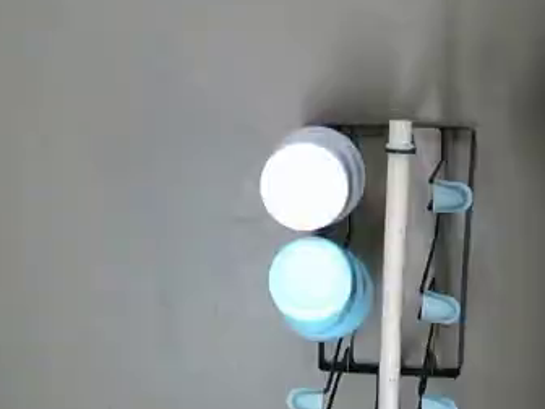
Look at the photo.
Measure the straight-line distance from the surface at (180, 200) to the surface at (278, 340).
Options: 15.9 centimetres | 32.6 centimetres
15.9 centimetres
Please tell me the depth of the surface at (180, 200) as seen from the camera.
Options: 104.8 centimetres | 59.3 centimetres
59.3 centimetres
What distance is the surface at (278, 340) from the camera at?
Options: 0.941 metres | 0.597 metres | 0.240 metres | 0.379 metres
0.597 metres
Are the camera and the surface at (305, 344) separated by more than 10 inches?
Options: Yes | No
Yes
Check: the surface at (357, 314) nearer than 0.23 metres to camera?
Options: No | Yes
No
